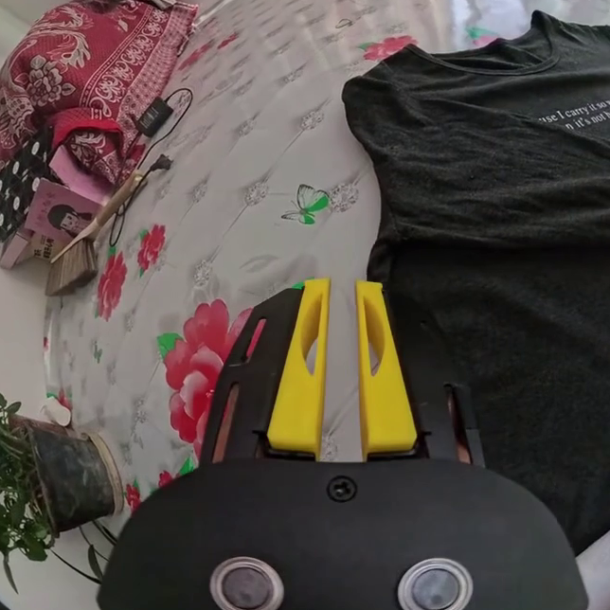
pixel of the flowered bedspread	column 250, row 180
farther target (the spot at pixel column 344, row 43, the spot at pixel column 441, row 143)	the spot at pixel column 344, row 43
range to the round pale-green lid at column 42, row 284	no round pale-green lid in this image
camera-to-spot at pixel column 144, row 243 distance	41.3 centimetres
